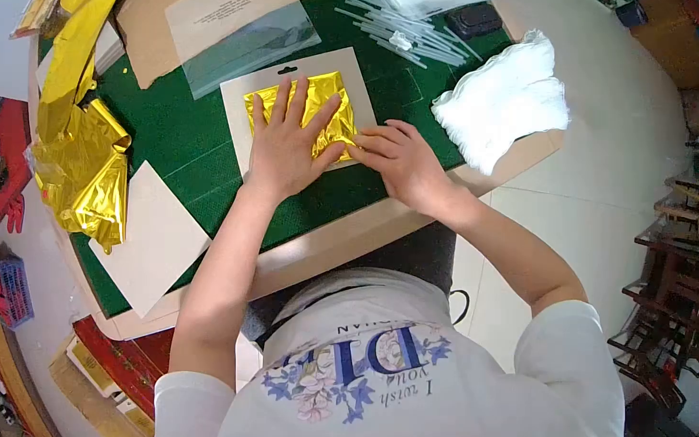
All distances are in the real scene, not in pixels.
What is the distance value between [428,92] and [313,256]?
285 mm

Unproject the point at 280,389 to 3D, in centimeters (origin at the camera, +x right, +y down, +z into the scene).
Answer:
(-6.0, 15.4, 22.8)

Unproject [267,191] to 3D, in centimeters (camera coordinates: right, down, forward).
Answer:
(-9.4, -3.1, 32.5)

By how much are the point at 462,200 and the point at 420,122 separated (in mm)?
130

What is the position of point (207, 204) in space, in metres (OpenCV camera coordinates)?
(-0.194, -0.020, 0.369)

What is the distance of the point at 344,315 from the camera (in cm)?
33.9

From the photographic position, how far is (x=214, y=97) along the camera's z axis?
354 mm

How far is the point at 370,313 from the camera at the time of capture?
0.34 m

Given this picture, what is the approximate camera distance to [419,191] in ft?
1.10

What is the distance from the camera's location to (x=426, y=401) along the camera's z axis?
0.19 m

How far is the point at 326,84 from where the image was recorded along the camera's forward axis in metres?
0.36

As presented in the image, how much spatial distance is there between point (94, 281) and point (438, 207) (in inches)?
21.87

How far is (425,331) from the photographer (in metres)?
0.26

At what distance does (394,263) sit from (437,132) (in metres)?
0.23

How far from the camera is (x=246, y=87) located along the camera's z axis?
1.164 ft

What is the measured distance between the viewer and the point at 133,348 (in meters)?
0.47

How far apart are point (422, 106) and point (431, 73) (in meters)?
0.06

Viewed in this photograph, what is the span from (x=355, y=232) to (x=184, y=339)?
24.8 centimetres
